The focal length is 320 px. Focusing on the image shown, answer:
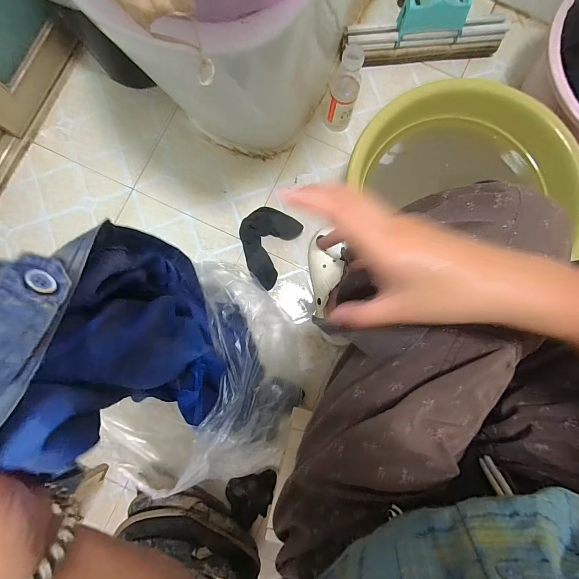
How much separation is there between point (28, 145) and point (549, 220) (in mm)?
993

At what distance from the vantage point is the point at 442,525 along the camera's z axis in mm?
242

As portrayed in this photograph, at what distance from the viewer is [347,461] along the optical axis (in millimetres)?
301

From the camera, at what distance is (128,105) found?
775 mm

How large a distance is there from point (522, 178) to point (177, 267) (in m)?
0.752

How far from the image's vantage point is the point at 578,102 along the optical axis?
1.990 feet

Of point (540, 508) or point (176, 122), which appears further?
point (176, 122)

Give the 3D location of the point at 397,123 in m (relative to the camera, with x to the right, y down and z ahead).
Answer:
(0.217, -0.333, 0.643)

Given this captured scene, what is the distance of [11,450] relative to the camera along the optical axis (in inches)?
6.15

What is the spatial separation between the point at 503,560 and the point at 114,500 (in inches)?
29.90

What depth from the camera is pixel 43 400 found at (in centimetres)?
17.1

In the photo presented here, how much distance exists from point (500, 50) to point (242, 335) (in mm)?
958

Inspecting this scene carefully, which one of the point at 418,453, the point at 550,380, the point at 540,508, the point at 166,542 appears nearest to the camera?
the point at 540,508

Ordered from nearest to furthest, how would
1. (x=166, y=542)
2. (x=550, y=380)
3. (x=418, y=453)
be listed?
1. (x=418, y=453)
2. (x=550, y=380)
3. (x=166, y=542)

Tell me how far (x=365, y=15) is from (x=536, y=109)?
492 mm

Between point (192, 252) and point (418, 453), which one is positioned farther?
point (192, 252)

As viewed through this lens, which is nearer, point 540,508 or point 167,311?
point 540,508

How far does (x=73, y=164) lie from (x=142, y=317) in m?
0.647

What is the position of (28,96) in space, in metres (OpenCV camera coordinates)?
(-0.589, -0.437, 0.725)

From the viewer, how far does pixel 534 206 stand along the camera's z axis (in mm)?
259

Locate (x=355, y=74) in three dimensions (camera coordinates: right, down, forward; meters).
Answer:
(0.131, -0.427, 0.637)

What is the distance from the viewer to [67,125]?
2.517 feet

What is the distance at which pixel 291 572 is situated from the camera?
0.366 m
